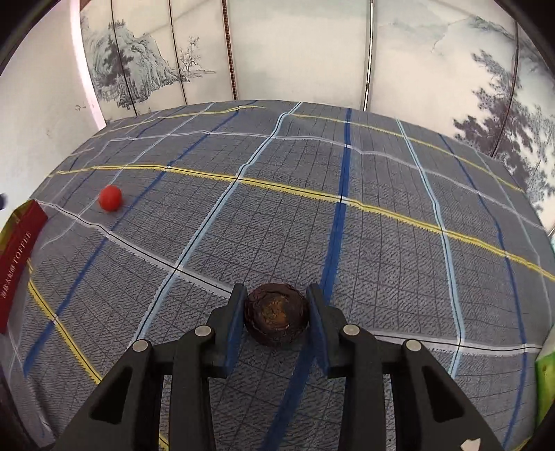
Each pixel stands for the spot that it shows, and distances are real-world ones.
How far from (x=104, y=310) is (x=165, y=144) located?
0.276 metres

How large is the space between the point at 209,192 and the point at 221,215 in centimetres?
3.8

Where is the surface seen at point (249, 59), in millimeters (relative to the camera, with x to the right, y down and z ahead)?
(-99, -648, 581)

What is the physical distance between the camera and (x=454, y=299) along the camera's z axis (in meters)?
0.113

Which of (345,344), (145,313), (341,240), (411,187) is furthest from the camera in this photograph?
(411,187)

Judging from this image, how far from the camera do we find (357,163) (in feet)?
0.725

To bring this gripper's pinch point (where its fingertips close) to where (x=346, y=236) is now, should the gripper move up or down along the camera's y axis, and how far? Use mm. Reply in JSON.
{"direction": "up", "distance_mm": 36}

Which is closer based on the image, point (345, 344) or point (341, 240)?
point (345, 344)

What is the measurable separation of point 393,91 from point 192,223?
0.735 m

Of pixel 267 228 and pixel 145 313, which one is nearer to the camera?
pixel 145 313

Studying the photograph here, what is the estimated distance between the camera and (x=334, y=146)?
0.812 ft

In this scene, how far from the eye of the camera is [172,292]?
0.132 m

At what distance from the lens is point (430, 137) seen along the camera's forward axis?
0.974ft

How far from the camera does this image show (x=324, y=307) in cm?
9.0

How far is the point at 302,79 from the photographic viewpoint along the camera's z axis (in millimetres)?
602

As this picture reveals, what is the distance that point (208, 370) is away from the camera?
61 mm

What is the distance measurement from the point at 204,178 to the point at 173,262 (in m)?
0.107

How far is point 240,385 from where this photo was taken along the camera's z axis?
0.309ft

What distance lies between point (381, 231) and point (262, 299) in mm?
111

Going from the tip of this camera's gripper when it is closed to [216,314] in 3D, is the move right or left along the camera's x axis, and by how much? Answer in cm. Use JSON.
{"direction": "left", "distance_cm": 2.7}

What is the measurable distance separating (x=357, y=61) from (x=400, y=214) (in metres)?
0.653

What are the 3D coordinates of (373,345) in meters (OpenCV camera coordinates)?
(0.034, 0.038, 0.062)

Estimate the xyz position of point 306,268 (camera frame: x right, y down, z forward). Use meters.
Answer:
(0.020, 0.022, 0.140)

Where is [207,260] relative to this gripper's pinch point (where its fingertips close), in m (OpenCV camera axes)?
(-0.051, -0.019, 0.019)

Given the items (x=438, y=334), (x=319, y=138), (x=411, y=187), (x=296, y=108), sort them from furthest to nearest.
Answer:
(x=296, y=108) → (x=319, y=138) → (x=411, y=187) → (x=438, y=334)

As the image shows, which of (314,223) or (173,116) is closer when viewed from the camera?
(314,223)

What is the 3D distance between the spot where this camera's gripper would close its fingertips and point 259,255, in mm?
33
